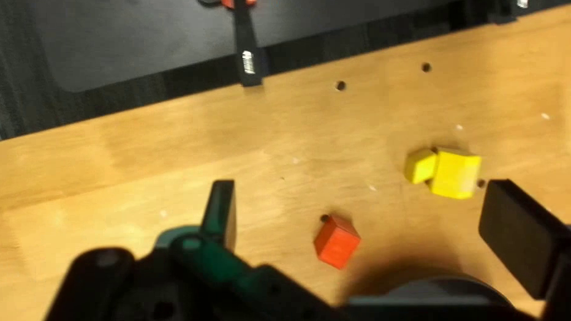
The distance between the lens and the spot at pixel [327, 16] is 440 mm.
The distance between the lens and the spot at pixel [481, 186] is 488 mm.
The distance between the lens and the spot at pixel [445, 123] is 471 mm.
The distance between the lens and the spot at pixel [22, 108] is 1414 mm.
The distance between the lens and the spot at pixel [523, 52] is 461 mm.
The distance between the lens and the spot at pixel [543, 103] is 473 mm.
